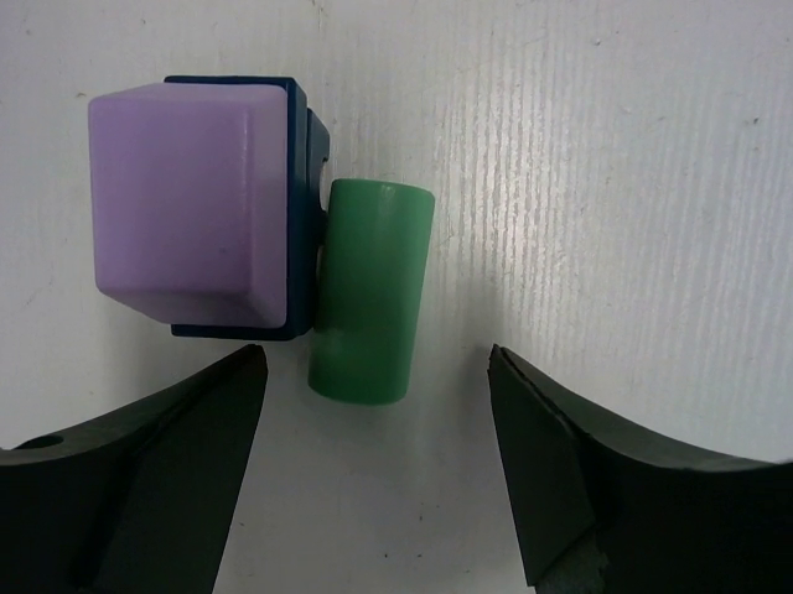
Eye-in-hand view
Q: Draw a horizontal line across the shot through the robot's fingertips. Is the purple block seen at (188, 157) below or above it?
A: above
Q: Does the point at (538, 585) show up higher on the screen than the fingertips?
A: no
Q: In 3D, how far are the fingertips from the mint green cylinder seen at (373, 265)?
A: 35mm
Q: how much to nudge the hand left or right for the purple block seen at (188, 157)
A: left: 30mm
